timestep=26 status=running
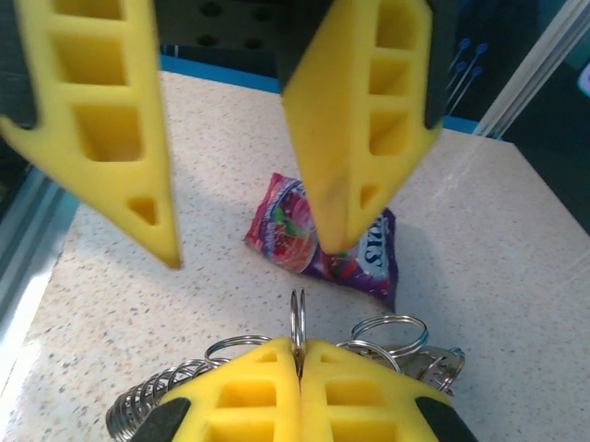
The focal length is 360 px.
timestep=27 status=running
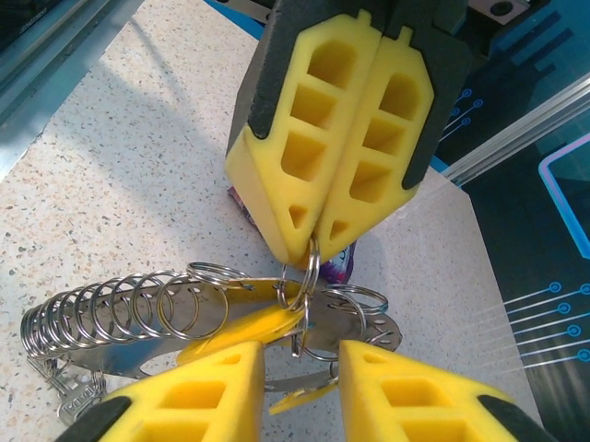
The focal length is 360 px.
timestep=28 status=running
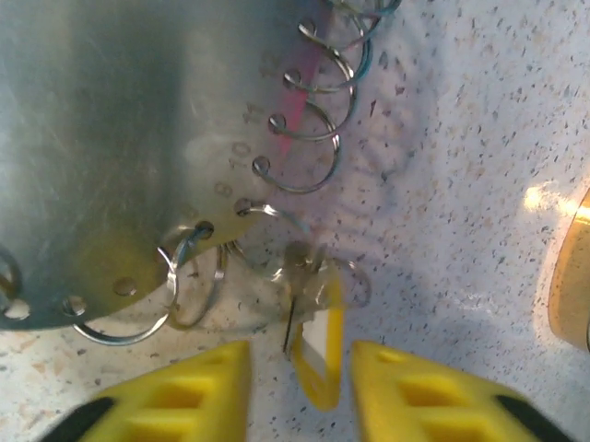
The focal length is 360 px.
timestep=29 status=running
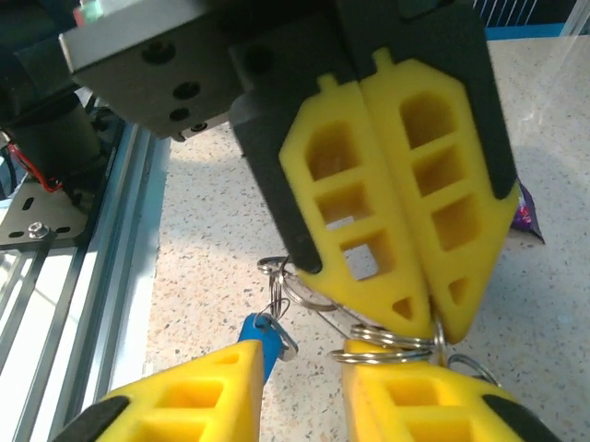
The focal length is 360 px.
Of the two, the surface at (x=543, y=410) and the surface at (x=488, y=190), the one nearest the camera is the surface at (x=488, y=190).
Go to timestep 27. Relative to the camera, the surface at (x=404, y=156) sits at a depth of four inches.
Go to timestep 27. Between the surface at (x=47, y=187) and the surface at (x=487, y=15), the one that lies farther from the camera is the surface at (x=47, y=187).
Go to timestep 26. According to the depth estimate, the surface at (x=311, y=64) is four inches from the camera.
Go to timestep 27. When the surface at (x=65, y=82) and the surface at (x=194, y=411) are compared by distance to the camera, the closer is the surface at (x=194, y=411).
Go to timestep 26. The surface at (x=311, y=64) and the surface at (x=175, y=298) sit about ten inches from each other.
